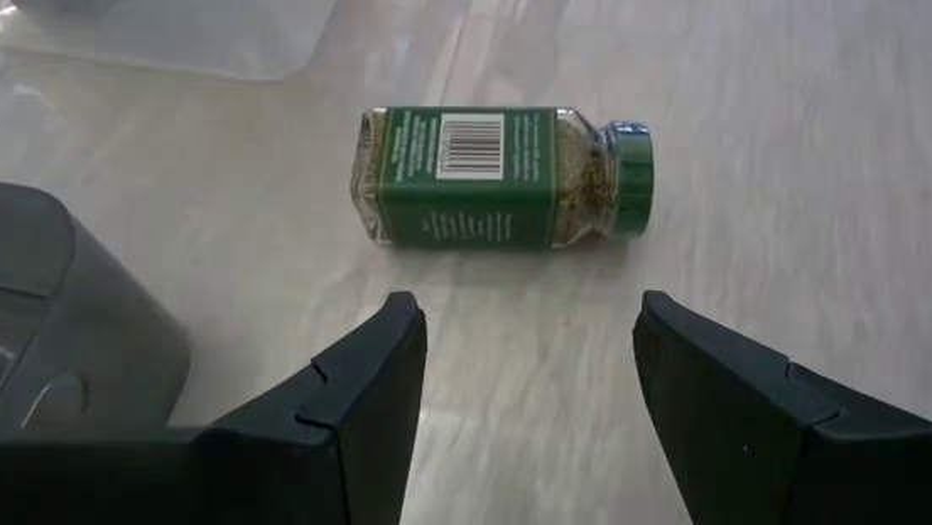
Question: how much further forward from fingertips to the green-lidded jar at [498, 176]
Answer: approximately 8.9 cm

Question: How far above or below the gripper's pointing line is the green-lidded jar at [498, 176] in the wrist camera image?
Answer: up 0.7 cm

